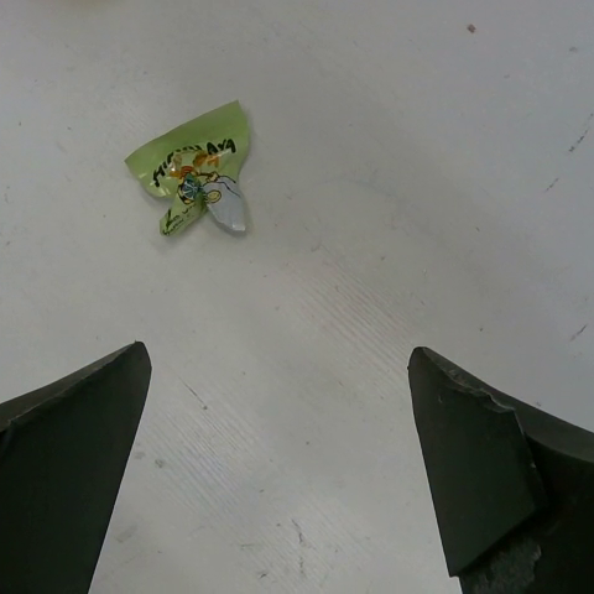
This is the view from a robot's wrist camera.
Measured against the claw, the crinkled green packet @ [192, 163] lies left.
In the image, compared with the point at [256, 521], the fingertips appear higher.
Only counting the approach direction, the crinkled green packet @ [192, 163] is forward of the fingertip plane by 7 inches.
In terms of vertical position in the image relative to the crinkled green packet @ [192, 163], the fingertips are further down.
